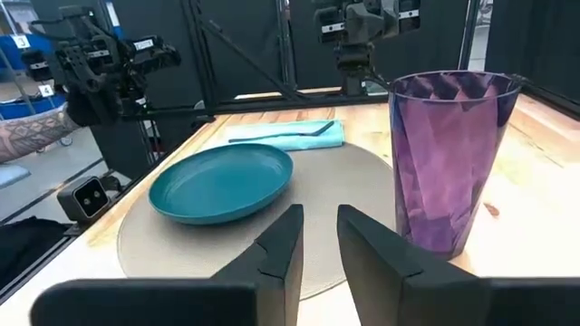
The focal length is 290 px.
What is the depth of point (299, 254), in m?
0.082
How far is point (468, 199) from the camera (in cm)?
22.7
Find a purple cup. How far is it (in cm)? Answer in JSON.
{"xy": [451, 105], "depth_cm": 18.7}
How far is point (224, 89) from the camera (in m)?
0.896
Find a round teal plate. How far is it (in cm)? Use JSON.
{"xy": [228, 180], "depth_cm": 43.5}
